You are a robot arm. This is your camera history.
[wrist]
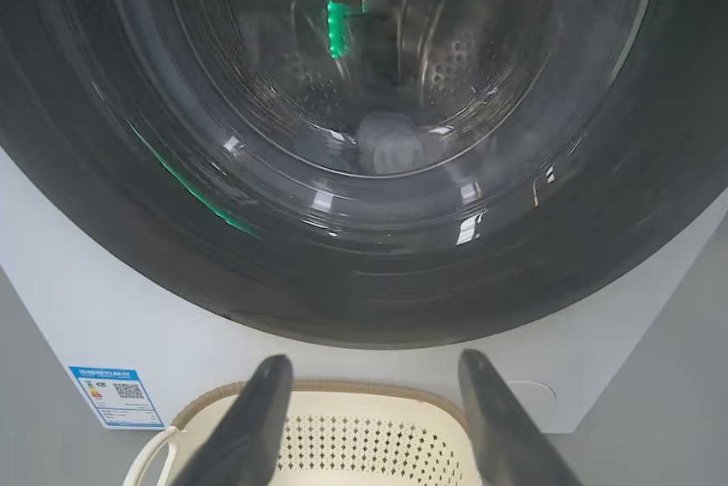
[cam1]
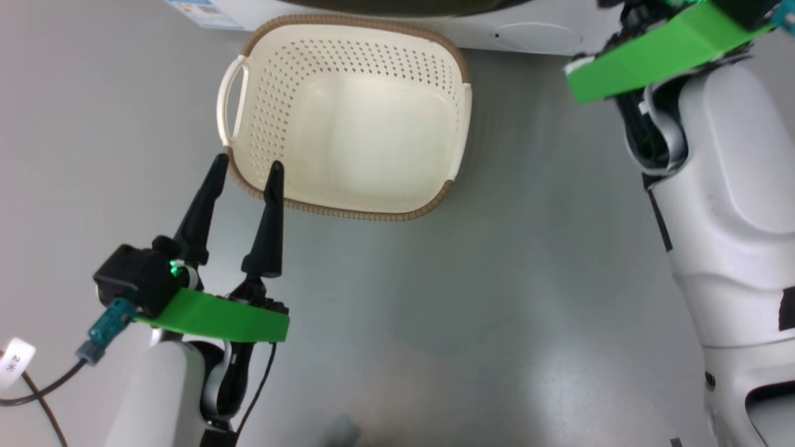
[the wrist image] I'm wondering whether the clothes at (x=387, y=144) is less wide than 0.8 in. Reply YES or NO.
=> NO
